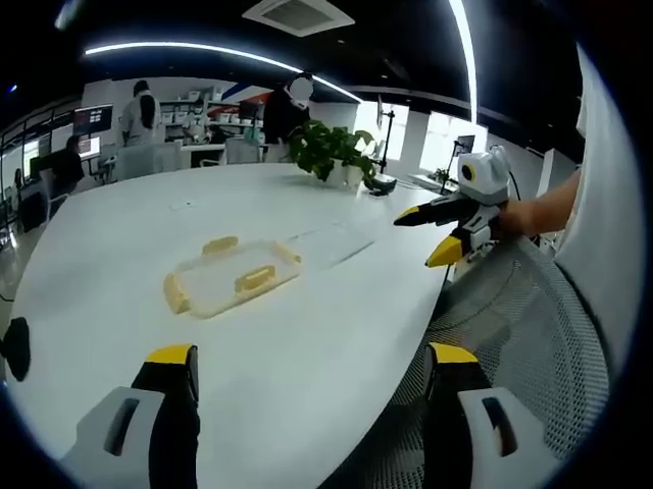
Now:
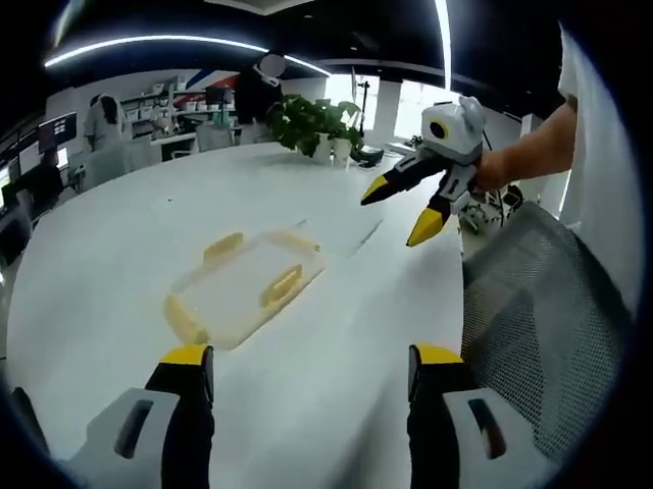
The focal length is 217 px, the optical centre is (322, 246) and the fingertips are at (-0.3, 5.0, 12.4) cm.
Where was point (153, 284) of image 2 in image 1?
[159, 264]
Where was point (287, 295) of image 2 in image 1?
[259, 288]
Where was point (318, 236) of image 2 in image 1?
[305, 249]
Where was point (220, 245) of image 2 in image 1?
[217, 243]
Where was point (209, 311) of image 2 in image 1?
[196, 289]
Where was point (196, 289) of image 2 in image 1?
[190, 273]
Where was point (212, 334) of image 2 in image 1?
[193, 305]
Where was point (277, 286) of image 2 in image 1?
[249, 278]
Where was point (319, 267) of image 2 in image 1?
[295, 273]
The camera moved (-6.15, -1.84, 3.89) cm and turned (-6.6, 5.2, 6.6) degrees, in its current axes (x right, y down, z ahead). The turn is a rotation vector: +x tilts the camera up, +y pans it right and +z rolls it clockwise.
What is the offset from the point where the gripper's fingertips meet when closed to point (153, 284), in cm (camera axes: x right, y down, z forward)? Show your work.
In image 1: (159, 264)
Lens distortion: too large to triangulate
Depth ≈ 20.6 cm
Right of the camera ≈ -20.9 cm
Down from the camera ≈ 4.7 cm
Offset = (right, down, depth) - fingertips = (-20.9, 4.7, 20.6) - (-0.3, 5.0, 12.4) = (-20.6, -0.3, 8.2) cm
If I closed now, would that point be between the fingertips? no
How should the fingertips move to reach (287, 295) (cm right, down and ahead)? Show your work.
In image 1: (259, 288)
Lens distortion: small
With the camera's turn undone = (259, 288) rotated by (6.6, -5.2, -6.6) degrees = (242, 272)
Parallax in x = 242 - 287 = -45 px
Pixels from centre = 242 - 322 = -80 px
Depth = (focal length · move right - pixels from centre · move ahead) / parallax = (217 · (-6.15) - (-80) · 3.89) / (-45) = (-1334.55 - (-311.2)) / (-45) = -1023.35 / (-45) = 22.7 cm
Right of the camera ≈ -3.7 cm
Down from the camera ≈ 5.3 cm
Offset = (right, down, depth) - fingertips = (-3.7, 5.3, 22.7) - (-0.3, 5.0, 12.4) = (-3.4, 0.3, 10.3) cm
If I closed now, would that point be between the fingertips? no
